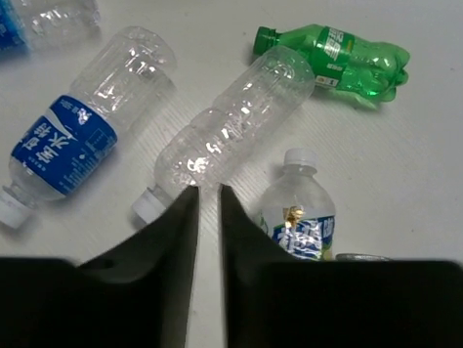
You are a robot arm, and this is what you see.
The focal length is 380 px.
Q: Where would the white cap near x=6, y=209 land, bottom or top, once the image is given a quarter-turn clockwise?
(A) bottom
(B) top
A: B
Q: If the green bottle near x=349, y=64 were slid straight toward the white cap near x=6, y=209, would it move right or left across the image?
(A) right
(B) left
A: B
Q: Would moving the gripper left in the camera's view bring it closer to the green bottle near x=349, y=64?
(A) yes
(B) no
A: B
